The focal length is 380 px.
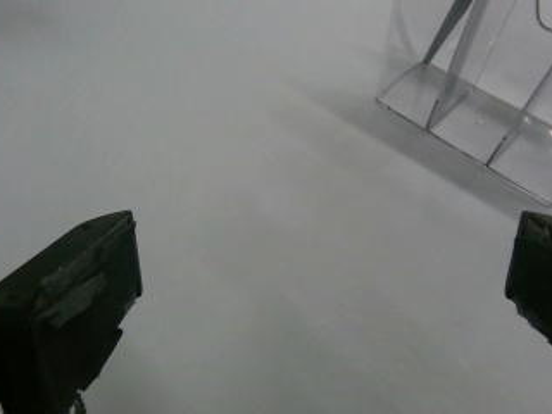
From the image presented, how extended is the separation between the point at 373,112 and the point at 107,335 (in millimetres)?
217

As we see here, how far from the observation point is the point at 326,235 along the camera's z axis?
0.204m

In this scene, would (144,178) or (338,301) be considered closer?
(338,301)

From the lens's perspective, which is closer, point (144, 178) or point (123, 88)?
point (144, 178)

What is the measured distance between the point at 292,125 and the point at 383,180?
0.071 metres

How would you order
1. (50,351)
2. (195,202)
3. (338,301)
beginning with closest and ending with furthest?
1. (50,351)
2. (338,301)
3. (195,202)

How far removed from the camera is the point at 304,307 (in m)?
0.184

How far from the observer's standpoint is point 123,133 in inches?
9.97

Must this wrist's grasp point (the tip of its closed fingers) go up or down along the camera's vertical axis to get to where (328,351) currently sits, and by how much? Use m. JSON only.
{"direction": "down", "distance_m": 0.060}

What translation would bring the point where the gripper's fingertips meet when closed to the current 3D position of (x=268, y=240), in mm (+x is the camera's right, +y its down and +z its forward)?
(-16, 12, 92)

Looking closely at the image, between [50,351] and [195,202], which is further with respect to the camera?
[195,202]

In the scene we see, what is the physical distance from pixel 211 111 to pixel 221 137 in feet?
0.084

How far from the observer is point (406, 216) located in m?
0.206

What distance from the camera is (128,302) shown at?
8.4cm

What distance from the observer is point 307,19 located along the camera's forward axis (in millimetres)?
306

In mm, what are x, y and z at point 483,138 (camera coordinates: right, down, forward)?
(128, -42, 227)

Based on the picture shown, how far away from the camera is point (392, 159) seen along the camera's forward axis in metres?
0.227

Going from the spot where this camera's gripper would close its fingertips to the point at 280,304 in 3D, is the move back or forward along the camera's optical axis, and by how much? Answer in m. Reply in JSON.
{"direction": "forward", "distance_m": 0.073}

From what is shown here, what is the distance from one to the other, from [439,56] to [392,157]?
6.2 cm

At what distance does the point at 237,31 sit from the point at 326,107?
0.112 metres

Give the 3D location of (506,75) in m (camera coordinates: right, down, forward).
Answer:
(0.160, -0.092, 0.255)

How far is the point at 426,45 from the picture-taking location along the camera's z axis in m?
0.195

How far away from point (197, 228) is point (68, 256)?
0.143 m

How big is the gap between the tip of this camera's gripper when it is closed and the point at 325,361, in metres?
0.087

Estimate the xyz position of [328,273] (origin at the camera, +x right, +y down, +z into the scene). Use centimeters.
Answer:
(2.7, 3.4, 19.2)

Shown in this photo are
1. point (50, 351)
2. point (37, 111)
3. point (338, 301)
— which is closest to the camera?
point (50, 351)

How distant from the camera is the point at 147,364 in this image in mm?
176
